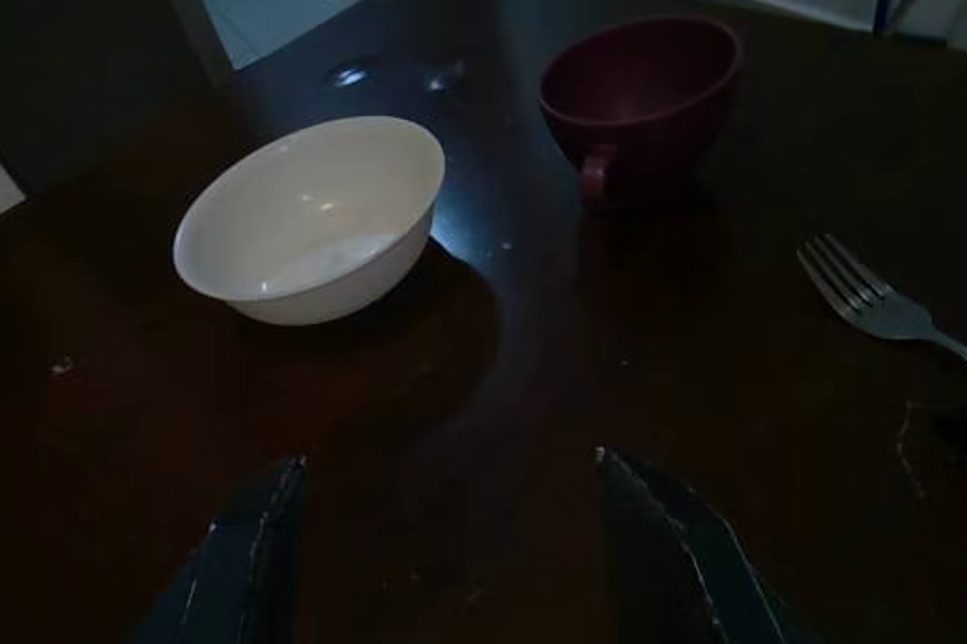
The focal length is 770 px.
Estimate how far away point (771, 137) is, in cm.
40.0
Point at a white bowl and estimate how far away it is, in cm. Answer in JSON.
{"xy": [313, 216], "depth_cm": 45.2}
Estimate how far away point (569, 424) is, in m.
0.318
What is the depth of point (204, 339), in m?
0.427
